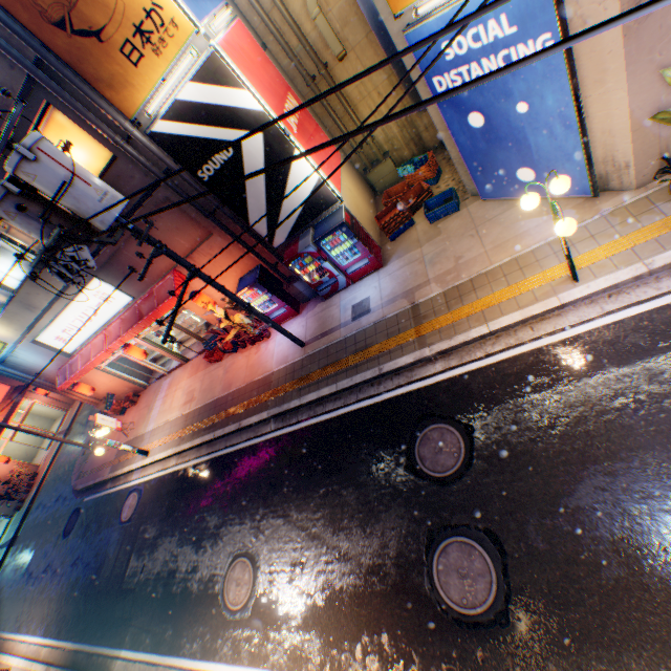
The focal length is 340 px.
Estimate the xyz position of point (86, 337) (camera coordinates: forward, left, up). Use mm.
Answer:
(15102, 11208, -71)

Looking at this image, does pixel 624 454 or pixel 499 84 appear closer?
pixel 624 454

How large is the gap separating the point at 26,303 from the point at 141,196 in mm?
7814

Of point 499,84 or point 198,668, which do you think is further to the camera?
point 198,668

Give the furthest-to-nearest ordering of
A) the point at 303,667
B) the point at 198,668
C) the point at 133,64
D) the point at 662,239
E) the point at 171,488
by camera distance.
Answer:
1. the point at 171,488
2. the point at 198,668
3. the point at 133,64
4. the point at 303,667
5. the point at 662,239

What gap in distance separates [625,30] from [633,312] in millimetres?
4234

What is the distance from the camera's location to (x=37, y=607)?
1438 cm

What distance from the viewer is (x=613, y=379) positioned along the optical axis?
5.56 metres

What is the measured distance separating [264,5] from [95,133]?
5.66 metres

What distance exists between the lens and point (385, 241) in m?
11.2

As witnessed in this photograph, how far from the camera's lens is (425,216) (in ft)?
32.6

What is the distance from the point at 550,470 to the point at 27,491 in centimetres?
3070

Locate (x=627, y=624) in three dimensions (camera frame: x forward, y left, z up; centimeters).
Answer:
(423, -368, -364)

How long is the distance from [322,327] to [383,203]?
4.86 meters

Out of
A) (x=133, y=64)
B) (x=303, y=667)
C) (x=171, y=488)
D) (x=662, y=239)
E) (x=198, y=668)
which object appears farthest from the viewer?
(x=171, y=488)

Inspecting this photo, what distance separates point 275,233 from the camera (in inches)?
407

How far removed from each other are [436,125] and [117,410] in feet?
65.0

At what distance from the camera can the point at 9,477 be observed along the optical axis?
73.3 feet

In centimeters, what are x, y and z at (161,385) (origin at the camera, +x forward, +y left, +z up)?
(1730, 895, -257)

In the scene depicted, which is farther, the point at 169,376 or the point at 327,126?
the point at 169,376

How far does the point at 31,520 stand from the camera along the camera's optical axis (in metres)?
20.3

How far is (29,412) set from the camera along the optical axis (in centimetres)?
2494

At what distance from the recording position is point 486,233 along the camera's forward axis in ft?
28.1
